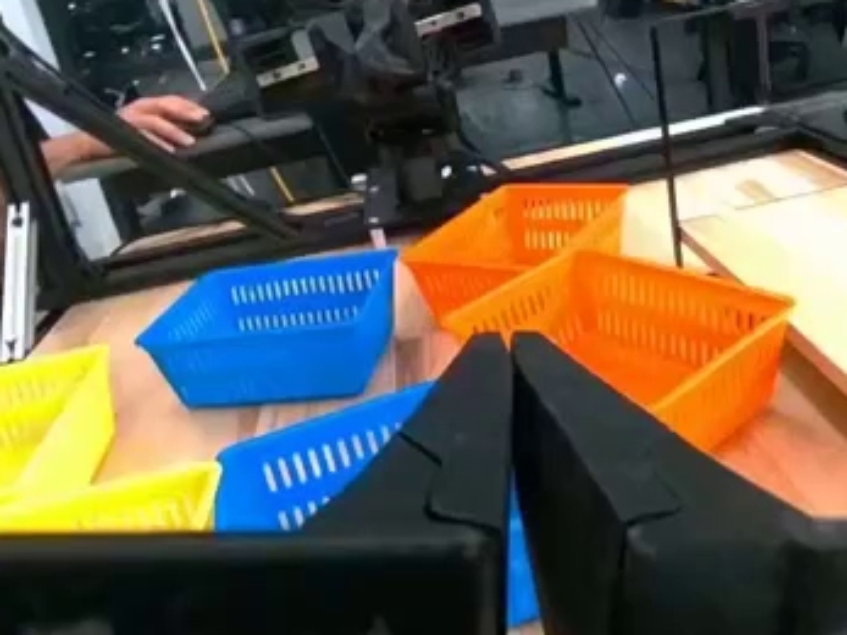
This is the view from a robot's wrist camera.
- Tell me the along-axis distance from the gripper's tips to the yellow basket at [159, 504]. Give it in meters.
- Around 0.200 m
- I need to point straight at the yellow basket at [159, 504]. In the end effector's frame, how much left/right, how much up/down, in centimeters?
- 13.9 cm to the left and 19.1 cm down
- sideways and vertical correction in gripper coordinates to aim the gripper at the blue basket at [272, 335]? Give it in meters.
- 0.112 m to the left and 0.173 m down
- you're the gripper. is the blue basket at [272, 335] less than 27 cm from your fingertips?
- No
